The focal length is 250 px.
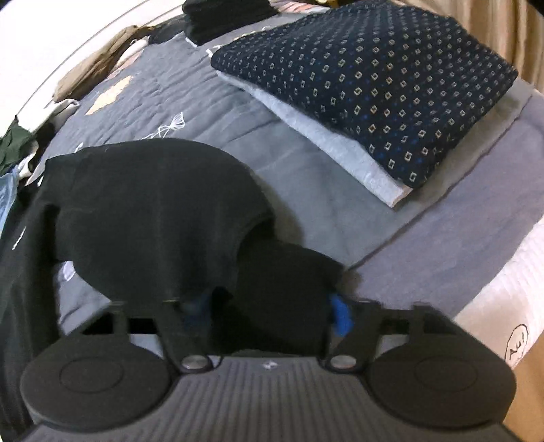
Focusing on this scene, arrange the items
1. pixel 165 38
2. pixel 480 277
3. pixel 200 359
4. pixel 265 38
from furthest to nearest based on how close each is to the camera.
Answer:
pixel 165 38, pixel 265 38, pixel 480 277, pixel 200 359

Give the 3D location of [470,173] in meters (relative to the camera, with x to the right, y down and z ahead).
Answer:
(0.153, -0.041, 0.143)

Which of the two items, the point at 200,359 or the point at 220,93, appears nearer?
the point at 200,359

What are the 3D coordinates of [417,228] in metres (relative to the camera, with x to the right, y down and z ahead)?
(0.097, 0.000, 0.146)

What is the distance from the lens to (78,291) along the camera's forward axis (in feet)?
0.677

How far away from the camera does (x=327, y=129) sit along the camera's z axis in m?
0.197

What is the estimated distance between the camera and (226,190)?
16.1 centimetres

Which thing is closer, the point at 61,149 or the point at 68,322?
the point at 68,322

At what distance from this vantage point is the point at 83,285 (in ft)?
0.679

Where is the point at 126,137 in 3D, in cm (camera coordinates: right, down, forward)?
(-23.6, -14.8, 35.0)

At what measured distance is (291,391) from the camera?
47 mm

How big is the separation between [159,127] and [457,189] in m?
0.358

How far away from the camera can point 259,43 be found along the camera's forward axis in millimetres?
230

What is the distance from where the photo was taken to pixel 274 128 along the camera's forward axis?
0.746 ft

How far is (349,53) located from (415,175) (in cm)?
10.4

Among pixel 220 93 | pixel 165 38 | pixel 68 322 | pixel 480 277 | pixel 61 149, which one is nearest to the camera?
pixel 480 277

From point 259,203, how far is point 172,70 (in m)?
0.526

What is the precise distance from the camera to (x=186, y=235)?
158 millimetres

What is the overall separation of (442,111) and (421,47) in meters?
0.060

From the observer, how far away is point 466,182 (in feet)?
0.469

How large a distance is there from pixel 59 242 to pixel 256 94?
309 millimetres

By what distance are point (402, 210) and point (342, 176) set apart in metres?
0.052

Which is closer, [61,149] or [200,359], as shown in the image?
[200,359]
